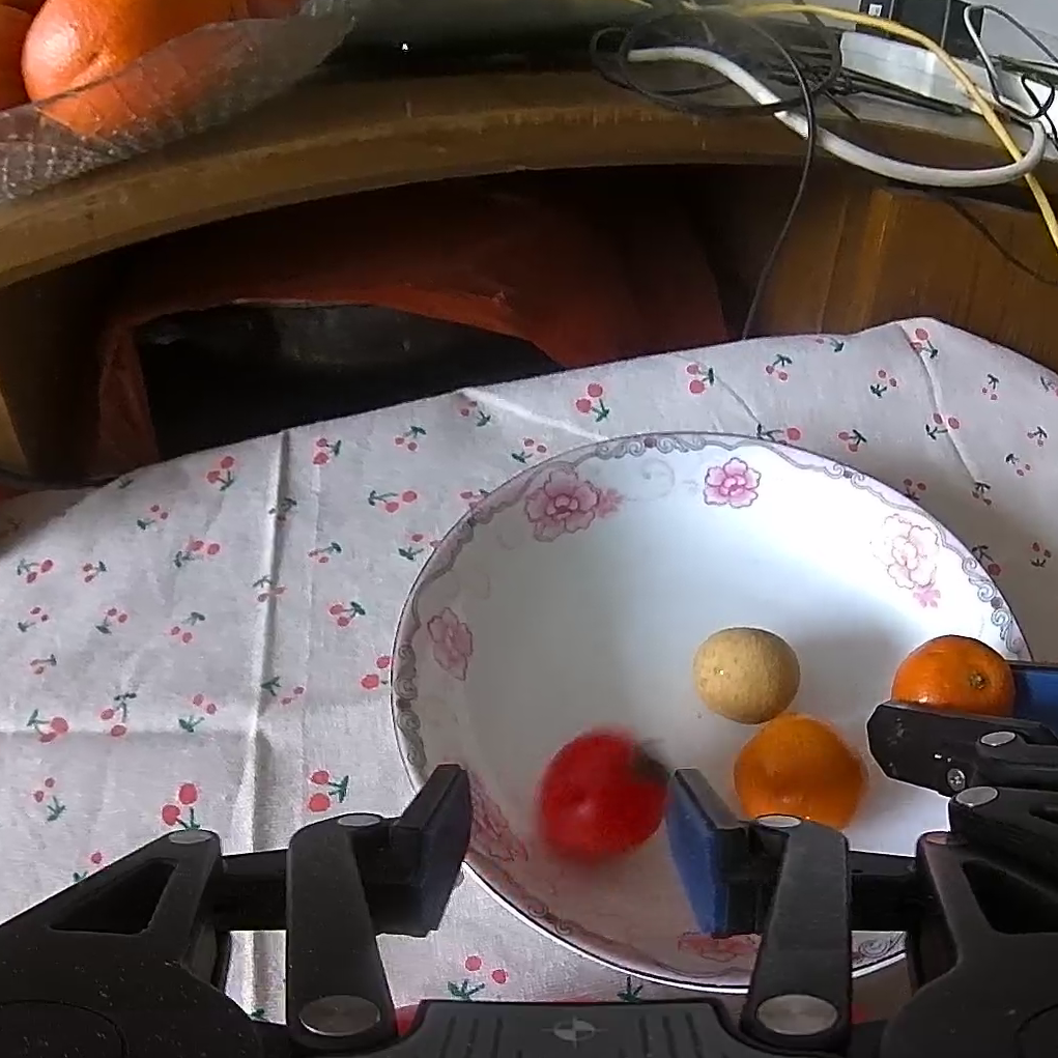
If this photo were flipped top-to-bottom, on which side would the small brownish-yellow fruit at x=744, y=673 appear, left or right?
Options: right | left
right
Suppose the photo fades out column by column, beginning on the right. Is the small brownish-yellow fruit at x=744, y=673 gone before the middle of the picture?
Options: no | yes
yes
